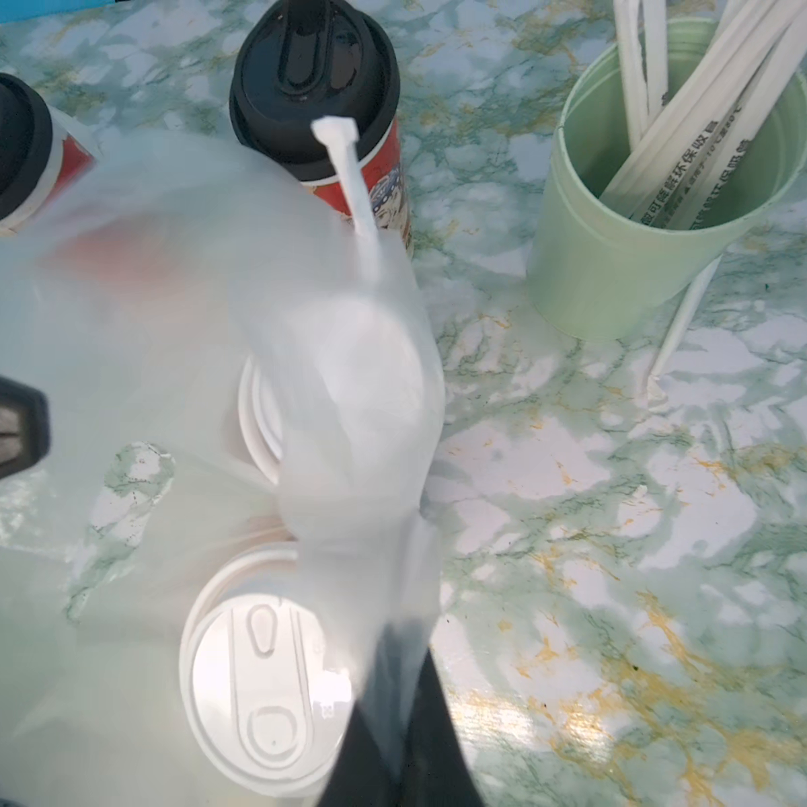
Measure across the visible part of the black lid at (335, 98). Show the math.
Real size: about 8.2 cm
Opposite edges: (245, 41), (385, 130)
Size in pixels = sqrt((385 - 245)^2 + (130 - 41)^2) = 166 px
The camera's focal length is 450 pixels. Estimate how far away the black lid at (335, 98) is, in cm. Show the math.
Distance = focal length * real size / size in pixels = 450 * 8.2 / 166 = 22.2 cm
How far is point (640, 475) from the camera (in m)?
0.327
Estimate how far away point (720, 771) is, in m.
0.288
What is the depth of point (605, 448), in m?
0.334
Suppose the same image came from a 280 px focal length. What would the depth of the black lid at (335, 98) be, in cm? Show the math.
Distance = focal length * real size / size in pixels = 280 * 8.2 / 166 = 13.8 cm
